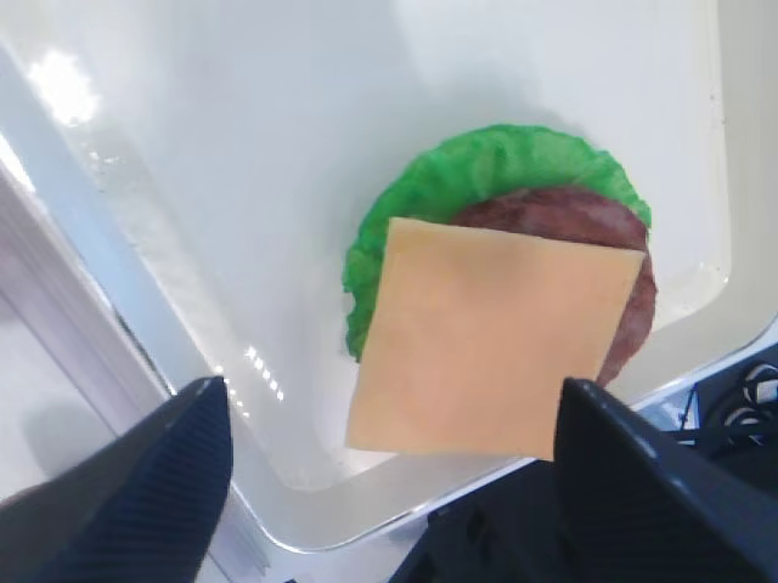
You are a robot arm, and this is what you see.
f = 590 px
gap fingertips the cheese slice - 3 inches
